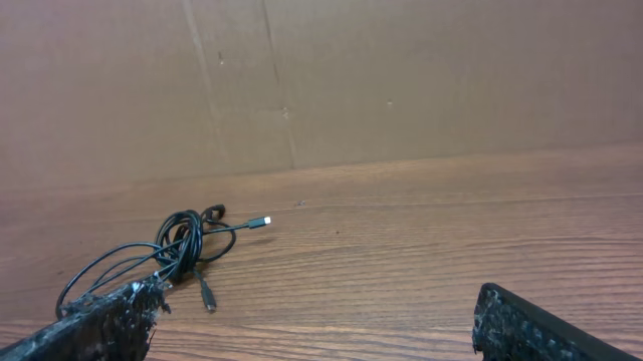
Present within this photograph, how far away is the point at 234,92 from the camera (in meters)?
0.616

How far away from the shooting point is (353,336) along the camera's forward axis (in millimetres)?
294

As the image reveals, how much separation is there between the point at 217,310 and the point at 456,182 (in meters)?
0.392

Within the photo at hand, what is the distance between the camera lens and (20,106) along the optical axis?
697 millimetres

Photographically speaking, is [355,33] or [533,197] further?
[355,33]

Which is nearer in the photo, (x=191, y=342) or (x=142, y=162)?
(x=191, y=342)

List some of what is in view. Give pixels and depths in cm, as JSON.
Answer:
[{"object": "brown cardboard wall", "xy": [422, 81], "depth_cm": 56.0}]

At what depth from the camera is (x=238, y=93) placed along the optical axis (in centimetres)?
61.5

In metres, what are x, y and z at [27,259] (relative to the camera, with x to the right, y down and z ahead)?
(-0.454, 0.125, 0.503)

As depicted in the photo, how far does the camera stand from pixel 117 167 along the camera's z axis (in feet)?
2.387

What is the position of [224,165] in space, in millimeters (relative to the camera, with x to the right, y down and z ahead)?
(-198, -27, 685)

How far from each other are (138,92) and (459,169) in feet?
2.049

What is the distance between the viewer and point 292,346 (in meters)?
0.293

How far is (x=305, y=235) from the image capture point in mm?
446

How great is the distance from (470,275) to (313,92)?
1.314ft

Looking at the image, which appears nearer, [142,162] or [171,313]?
[171,313]

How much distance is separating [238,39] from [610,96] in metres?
0.630

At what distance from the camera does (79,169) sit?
0.745m
